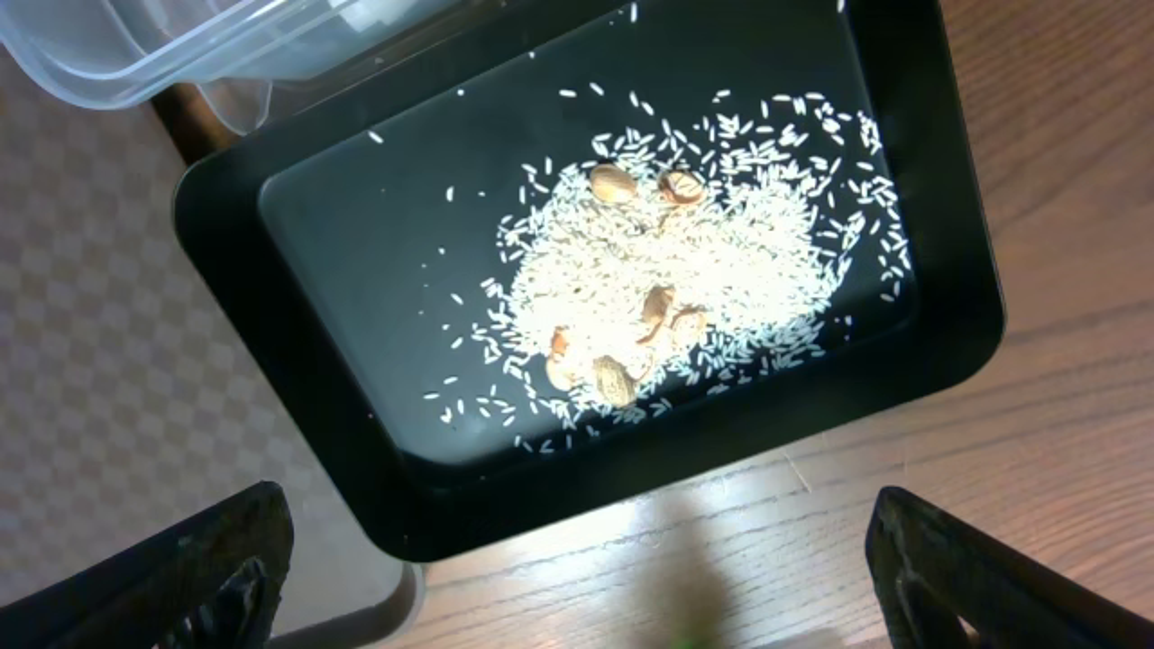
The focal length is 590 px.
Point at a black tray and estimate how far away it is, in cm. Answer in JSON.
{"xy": [442, 489], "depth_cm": 29.0}
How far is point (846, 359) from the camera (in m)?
0.257
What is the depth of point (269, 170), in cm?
23.7
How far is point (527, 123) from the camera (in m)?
0.233
